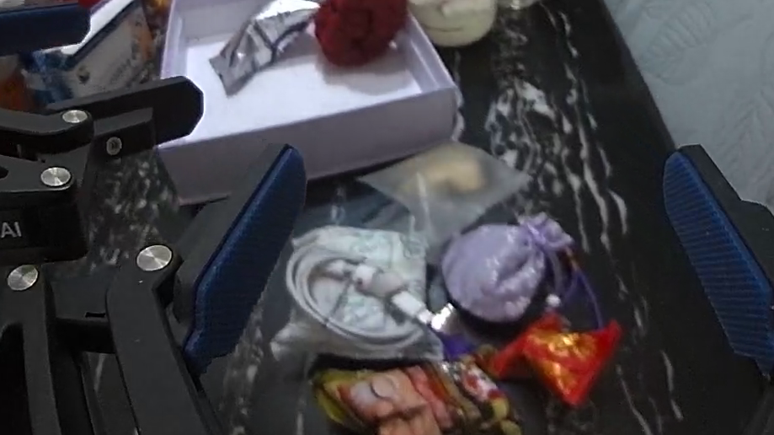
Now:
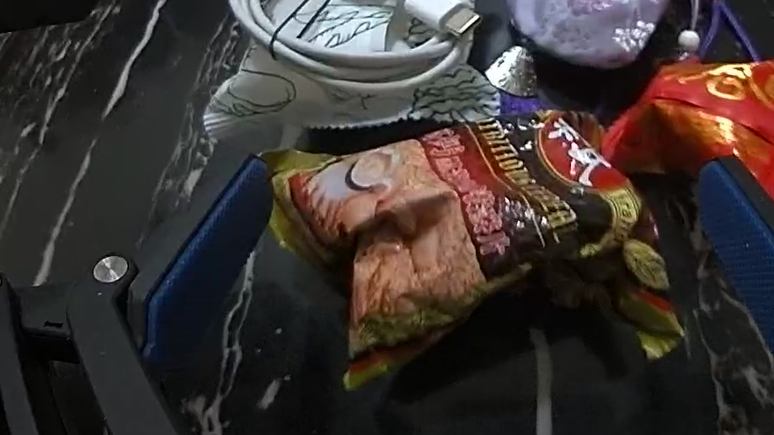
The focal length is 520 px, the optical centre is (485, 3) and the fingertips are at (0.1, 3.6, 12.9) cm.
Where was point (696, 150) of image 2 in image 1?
[541, 376]
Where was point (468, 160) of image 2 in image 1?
[431, 385]
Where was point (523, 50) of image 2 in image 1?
[453, 308]
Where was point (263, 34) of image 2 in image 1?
[317, 317]
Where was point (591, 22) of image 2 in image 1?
[493, 300]
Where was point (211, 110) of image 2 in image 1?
[277, 343]
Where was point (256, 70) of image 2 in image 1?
[309, 329]
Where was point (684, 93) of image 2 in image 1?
[537, 349]
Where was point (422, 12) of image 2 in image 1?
[402, 307]
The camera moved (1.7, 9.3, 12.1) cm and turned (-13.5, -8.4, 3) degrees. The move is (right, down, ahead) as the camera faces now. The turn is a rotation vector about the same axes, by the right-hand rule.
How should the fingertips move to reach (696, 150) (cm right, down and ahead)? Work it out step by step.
Same point in image 1: (541, 376)
Lens distortion: significant, but it mostly cancels in the depth
Without the rotation = (541, 376) rotated by (13.5, 8.4, -3) degrees = (623, 217)
Parallax in x = 623 - 696 = -73 px
Pixels from centre = 623 - 485 = 138 px
Depth = (focal length * move right - pixels from centre * move ahead) / parallax = (520 * 1.7 - 138 * 12.1) / (-73) = (884 - 1669.8) / (-73) = -785.8 / (-73) = 10.8 cm
Right of the camera: about 4.8 cm
Down from the camera: about 3.3 cm
From the fingertips = (right, down, depth) - fingertips = (4.8, 3.3, 10.8) - (0.1, 3.6, 12.9) = (4.7, -0.3, -2.1) cm
Between the fingers? maybe
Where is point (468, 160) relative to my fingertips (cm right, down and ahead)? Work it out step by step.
Same point in image 1: (431, 385)
Lens distortion: too large to triangulate
Depth by eye: about 10.5 cm
Right of the camera = (x - centre x) * depth / focal length = (468 - 485) * 10.5 / 520 = -0.3 cm
Down from the camera = (y - centre y) * depth / focal length = (160 - 3) * 10.5 / 520 = 3.2 cm
From the fingertips = (right, down, depth) - fingertips = (-0.3, 3.2, 10.5) - (0.1, 3.6, 12.9) = (-0.4, -0.4, -2.4) cm
Between the fingers? yes
